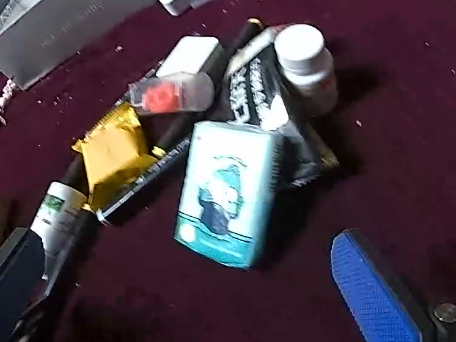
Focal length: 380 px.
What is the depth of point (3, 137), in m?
0.497
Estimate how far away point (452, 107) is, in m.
0.182
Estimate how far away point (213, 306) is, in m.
0.198
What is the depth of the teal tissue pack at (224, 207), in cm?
20.9
